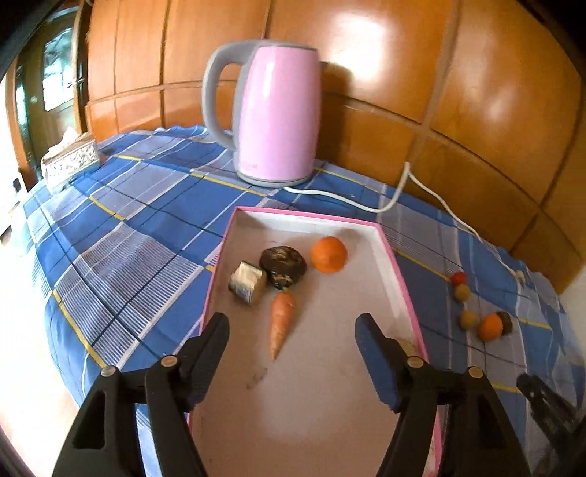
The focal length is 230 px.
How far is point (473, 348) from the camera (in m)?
0.203
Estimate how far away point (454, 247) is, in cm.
34.1
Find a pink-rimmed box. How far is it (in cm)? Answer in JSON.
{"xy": [400, 284], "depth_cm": 21.6}
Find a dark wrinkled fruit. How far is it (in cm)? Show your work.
Location: (283, 266)
Edge pixels: (272, 247), (294, 284)
Span in the image = sqrt((294 - 272)^2 + (284 - 247)^2) = 43 px
True span: about 4.2 cm
Depth = focal length * true span / span in the image = 230 * 4.2 / 43 = 22.5 cm
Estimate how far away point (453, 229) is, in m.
0.364
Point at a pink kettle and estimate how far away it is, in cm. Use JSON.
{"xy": [277, 114], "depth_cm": 27.5}
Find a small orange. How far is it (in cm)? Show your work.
Location: (329, 254)
Edge pixels: (310, 255), (347, 255)
Span in the image = 347 - 310 = 37 px
True span: about 3.9 cm
Depth = focal length * true span / span in the image = 230 * 3.9 / 37 = 24.2 cm
